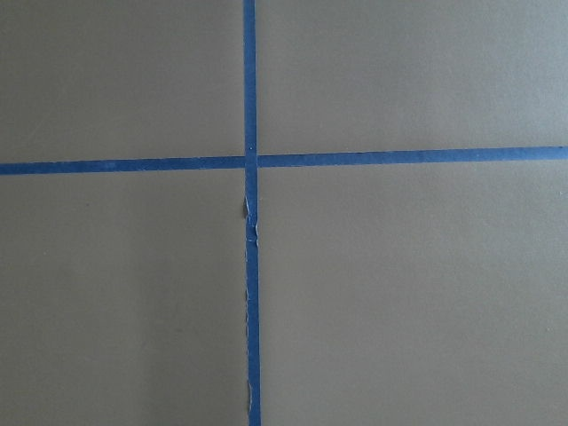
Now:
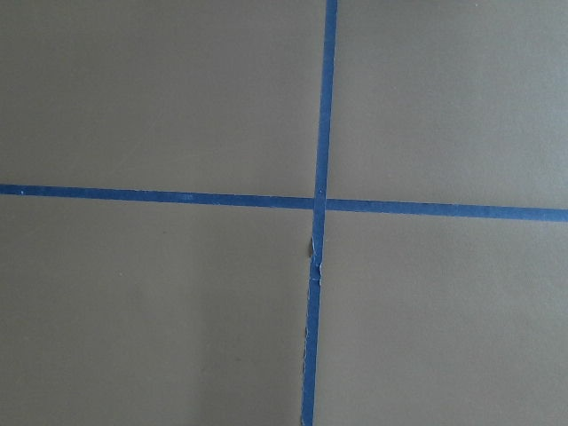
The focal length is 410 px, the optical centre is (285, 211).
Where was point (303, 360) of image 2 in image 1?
[246, 324]
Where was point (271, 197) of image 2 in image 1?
[199, 158]
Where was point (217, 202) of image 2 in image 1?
[142, 168]
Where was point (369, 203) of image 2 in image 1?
[302, 157]
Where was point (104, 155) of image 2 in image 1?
[13, 126]
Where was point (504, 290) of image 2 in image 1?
[442, 234]
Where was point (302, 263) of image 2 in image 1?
[237, 224]
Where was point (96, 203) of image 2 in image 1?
[10, 180]
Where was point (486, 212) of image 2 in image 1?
[420, 157]
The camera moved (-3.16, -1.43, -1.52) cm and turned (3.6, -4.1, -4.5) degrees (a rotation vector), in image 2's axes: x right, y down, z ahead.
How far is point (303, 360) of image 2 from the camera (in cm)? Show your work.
In image 1: (246, 324)
Lens distortion: small
Corrected for the turn = (246, 324) rotated by (-3.6, 4.1, 4.5) degrees = (265, 349)
Disparity in x = 265 - 303 = -38 px
Pixels from centre = 265 - 285 = -20 px
Depth = (focal length * move right - pixels from centre * move ahead) / disparity = (410 * (-3.16) - (-20) * (-1.52)) / (-38) = (-1295.6 - 30.4) / (-38) = -1326 / (-38) = 34.9 cm
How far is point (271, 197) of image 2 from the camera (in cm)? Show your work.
In image 1: (199, 158)
Lens distortion: small
Corrected for the turn = (199, 158) rotated by (-3.6, 4.1, 4.5) degrees = (233, 179)
Disparity in x = 233 - 271 = -38 px
Pixels from centre = 233 - 285 = -52 px
Depth = (focal length * move right - pixels from centre * move ahead) / disparity = (410 * (-3.16) - (-52) * (-1.52)) / (-38) = (-1295.6 - 79.04) / (-38) = -1374.64 / (-38) = 36.2 cm
